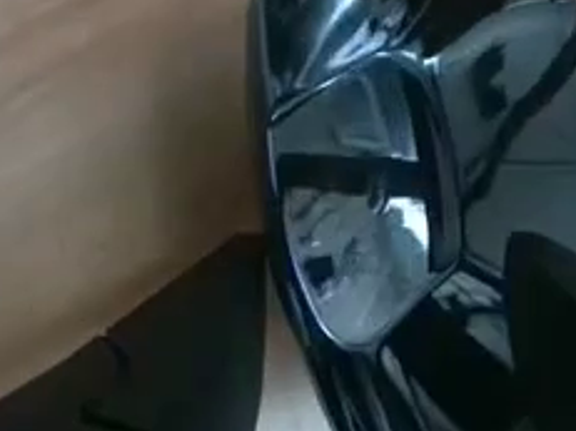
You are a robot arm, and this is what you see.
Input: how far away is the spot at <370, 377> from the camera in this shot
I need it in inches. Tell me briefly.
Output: It's roughly 4.3 inches from the lens.
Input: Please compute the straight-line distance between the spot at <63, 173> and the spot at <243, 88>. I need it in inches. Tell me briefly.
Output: Around 1.1 inches, point to point.
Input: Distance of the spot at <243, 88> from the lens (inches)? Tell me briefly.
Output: It's about 4.3 inches away.
